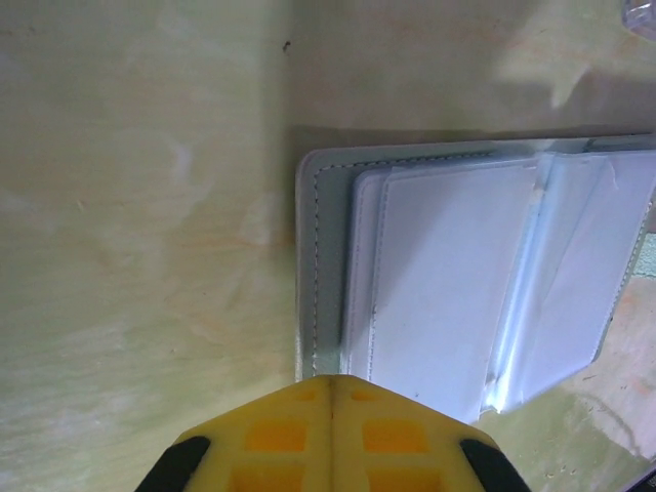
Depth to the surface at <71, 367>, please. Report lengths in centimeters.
It's about 7 centimeters away.

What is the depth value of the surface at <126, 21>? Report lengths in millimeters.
It's roughly 61 millimeters from the lens.

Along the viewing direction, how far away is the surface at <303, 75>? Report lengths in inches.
The camera is 3 inches from the surface at <303, 75>.

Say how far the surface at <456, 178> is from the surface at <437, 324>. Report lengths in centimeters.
Around 4 centimeters, point to point.

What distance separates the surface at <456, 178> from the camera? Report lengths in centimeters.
Estimated at 9 centimeters.

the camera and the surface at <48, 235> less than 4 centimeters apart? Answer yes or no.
No

